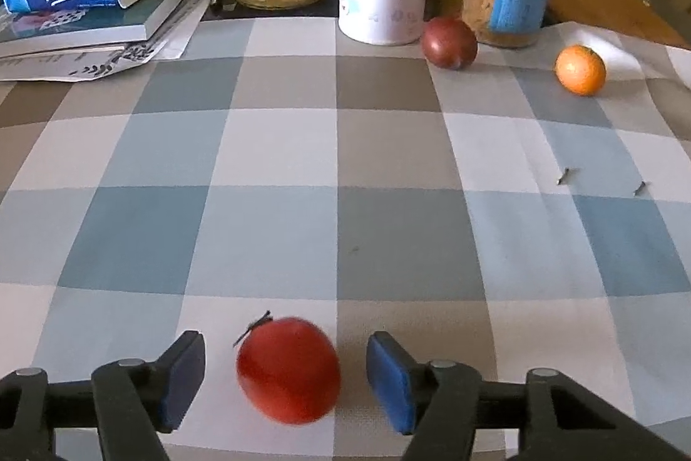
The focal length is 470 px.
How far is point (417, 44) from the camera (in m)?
0.319
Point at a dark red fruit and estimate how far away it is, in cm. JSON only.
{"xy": [447, 40], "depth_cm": 27.8}
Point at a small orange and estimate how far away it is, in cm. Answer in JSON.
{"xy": [580, 68], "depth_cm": 26.5}
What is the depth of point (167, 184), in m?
0.240
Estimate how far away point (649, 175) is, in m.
0.228
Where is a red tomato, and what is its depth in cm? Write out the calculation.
Location: (288, 362)
Opposite edges: (237, 371), (339, 371)
Size in pixels = 339 - 237 = 102 px
Real size ≈ 3.3 cm
Distance from the camera = focal length * real size / size in pixels = 470 * 3.3 / 102 = 15.2 cm
